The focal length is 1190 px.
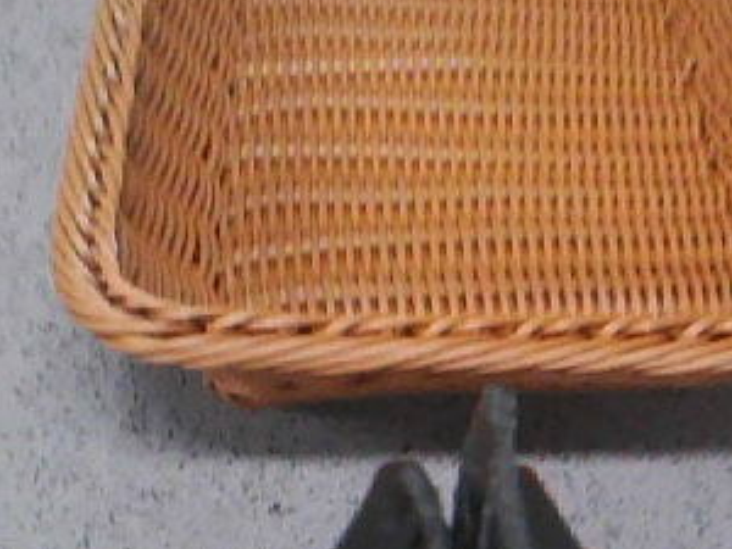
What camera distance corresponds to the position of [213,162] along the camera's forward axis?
393mm

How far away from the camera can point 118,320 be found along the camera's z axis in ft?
0.937

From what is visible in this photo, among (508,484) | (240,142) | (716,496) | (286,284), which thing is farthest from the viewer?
(240,142)

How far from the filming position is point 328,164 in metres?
0.400

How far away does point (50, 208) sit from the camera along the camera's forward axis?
39.9 cm

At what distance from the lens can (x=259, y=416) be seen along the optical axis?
0.348 metres

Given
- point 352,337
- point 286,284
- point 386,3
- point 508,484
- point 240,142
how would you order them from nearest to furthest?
point 508,484, point 352,337, point 286,284, point 240,142, point 386,3

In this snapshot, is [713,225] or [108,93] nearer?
[108,93]

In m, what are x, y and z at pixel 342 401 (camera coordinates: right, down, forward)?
(-0.007, 0.037, 0.352)

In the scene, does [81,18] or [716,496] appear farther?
[81,18]

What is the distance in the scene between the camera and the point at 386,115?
417mm

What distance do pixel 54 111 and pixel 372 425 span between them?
0.171 m

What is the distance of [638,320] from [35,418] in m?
0.172

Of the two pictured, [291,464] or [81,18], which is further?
[81,18]

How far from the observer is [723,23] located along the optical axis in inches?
16.92

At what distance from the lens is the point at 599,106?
0.424 meters

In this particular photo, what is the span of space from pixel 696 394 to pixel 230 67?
19.8 centimetres

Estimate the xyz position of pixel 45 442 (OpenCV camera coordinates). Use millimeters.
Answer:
(-88, 47, 341)

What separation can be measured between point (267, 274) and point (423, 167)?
70 millimetres

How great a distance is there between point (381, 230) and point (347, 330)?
0.326 feet

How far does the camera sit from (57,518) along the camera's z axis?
1.070 ft

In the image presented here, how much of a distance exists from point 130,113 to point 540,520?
0.890ft

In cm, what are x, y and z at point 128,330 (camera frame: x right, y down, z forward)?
(-5.5, 1.3, 28.4)
